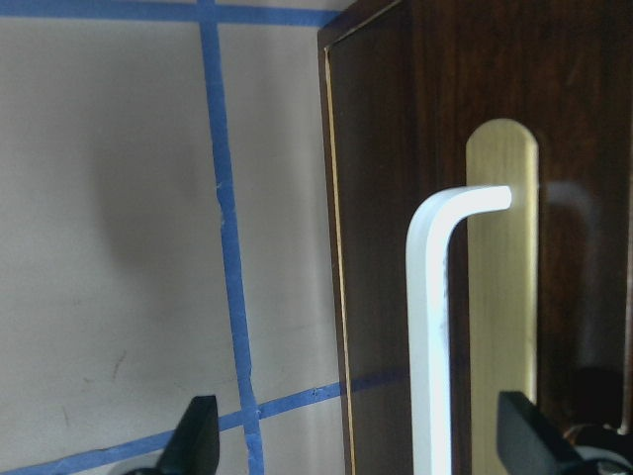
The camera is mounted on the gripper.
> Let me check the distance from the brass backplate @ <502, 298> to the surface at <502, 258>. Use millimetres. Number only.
13
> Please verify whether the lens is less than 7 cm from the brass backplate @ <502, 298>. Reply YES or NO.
NO
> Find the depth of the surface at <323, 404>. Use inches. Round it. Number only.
12
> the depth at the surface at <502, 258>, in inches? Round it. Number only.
6
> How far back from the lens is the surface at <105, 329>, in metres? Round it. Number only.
0.25
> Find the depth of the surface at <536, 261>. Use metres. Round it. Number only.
0.14
